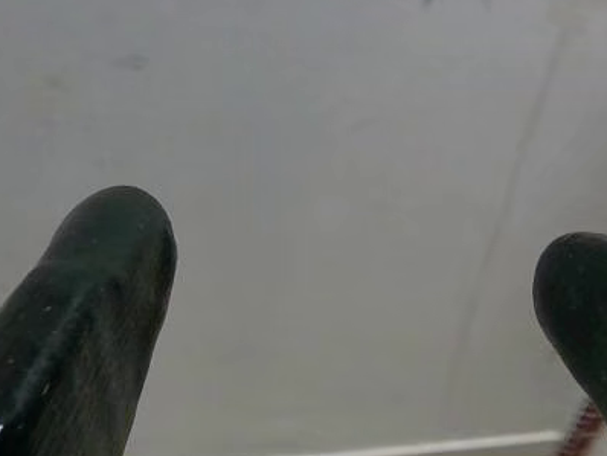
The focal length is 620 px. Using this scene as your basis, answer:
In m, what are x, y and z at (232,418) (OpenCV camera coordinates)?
(-0.098, 0.262, 0.864)

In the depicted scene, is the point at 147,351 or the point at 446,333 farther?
the point at 446,333

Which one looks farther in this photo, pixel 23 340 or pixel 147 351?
pixel 147 351

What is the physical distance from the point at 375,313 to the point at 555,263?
2.441ft

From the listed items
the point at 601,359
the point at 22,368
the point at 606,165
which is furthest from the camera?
the point at 606,165

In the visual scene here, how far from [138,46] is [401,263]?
425mm

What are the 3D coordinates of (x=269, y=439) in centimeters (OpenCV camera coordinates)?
(-5.0, 30.6, 90.6)

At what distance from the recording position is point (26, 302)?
0.225 feet

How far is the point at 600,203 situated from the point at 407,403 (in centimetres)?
40.4

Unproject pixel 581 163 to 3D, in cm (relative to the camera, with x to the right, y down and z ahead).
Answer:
(37.0, -8.5, 80.7)

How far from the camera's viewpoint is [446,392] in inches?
37.35

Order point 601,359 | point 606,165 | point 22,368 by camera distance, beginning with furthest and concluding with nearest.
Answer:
1. point 606,165
2. point 601,359
3. point 22,368

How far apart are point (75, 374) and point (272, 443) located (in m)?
0.897

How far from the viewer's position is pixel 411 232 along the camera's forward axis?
31.19 inches

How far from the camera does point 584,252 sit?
0.094 metres

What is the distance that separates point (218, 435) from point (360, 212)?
37.7cm

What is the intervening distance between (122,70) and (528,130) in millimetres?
489

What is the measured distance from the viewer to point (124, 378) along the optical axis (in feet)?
0.264

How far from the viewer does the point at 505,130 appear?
29.83 inches

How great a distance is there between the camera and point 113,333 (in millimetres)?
74

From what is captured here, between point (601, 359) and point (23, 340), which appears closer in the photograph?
point (23, 340)

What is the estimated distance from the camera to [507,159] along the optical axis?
0.777m

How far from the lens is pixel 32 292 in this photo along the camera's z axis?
0.231 ft
